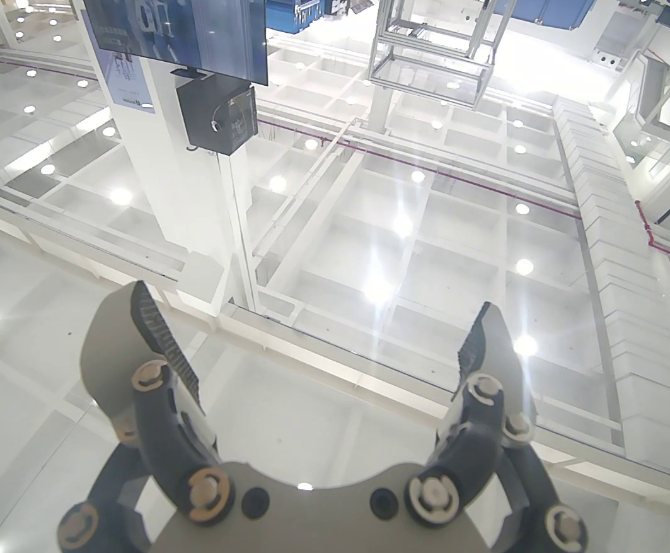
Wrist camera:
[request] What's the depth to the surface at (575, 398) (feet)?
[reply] 9.7
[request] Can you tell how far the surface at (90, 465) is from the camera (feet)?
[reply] 7.8
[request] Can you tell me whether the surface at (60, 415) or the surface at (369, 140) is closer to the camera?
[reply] surface at (60, 415)
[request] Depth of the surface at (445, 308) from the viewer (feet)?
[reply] 11.4
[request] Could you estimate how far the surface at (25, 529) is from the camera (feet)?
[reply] 6.7
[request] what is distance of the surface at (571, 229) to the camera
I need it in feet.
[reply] 14.6
